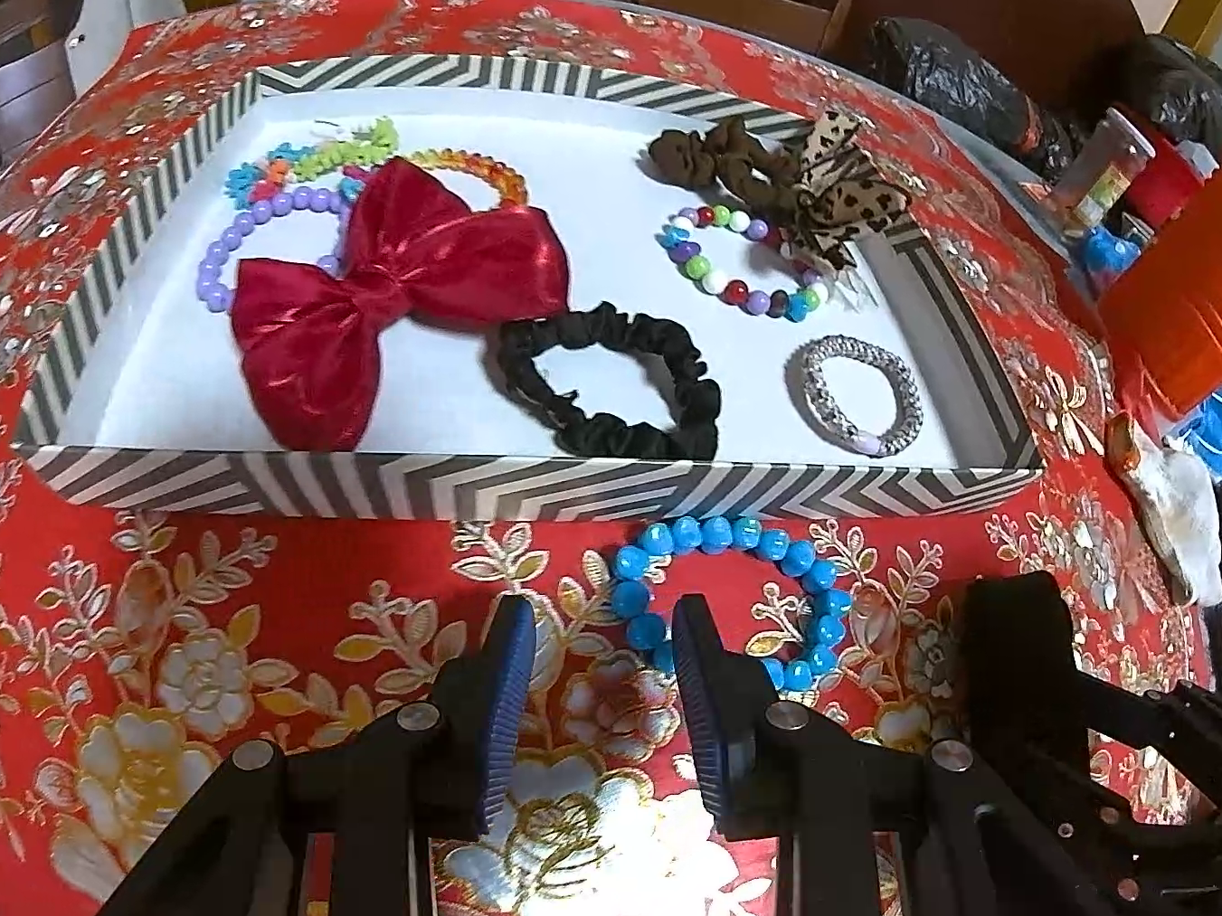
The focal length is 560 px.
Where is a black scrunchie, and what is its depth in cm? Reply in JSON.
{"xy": [602, 434], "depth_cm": 15.1}
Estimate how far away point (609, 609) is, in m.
0.141
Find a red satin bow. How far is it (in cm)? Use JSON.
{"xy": [416, 250], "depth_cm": 15.4}
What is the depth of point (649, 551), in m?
0.144
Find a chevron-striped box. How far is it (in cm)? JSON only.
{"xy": [180, 467], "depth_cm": 9.8}
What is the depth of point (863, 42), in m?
0.632
